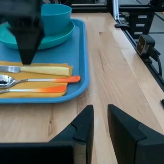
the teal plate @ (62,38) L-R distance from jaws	left 3.1 inches
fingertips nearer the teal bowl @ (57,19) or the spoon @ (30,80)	the spoon
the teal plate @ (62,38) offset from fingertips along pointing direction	13.6 inches
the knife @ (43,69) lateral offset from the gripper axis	left 4.2 inches
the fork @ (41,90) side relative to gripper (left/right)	left
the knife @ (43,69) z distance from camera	13.3 inches
